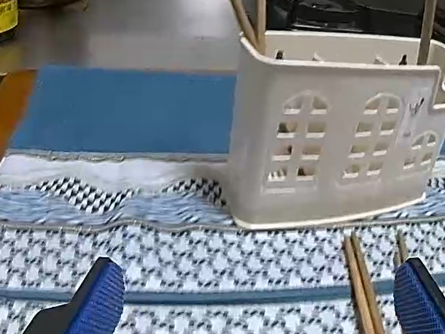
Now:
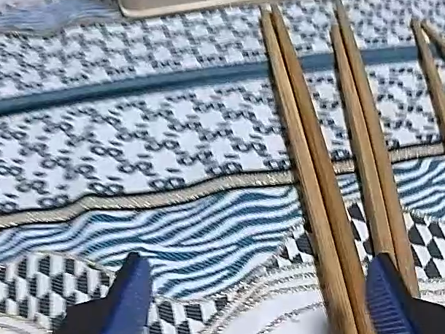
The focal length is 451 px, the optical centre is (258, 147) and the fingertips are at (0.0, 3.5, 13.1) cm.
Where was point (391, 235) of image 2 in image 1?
out of view
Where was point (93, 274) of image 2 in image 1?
out of view
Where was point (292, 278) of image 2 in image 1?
out of view
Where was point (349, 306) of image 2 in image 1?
out of view
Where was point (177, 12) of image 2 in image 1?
[280, 229]
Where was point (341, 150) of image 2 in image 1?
out of view
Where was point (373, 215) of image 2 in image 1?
out of view
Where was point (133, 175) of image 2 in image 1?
out of view
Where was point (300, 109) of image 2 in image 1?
[374, 326]
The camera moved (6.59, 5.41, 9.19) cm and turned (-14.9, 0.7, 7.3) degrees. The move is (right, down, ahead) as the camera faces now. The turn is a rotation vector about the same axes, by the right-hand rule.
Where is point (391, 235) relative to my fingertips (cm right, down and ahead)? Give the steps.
In image 1: out of view, so can't triangulate
Estimated depth ≈ 16.8 cm
Right of the camera ≈ 5.2 cm
Down from the camera ≈ 3.4 cm
From the fingertips = (right, down, depth) − fingertips = (5.2, 3.4, 16.8) − (0.0, 3.5, 13.1) = (5.2, -0.1, 3.7) cm
Between the fingers? no
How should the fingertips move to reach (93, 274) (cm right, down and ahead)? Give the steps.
In image 1: out of view, so can't triangulate
Estimated depth ≈ 15.4 cm
Right of the camera ≈ -6.1 cm
Down from the camera ≈ 4.7 cm
From the fingertips = (right, down, depth) − fingertips = (-6.1, 4.7, 15.4) − (0.0, 3.5, 13.1) = (-6.1, 1.2, 2.3) cm
Between the fingers? no
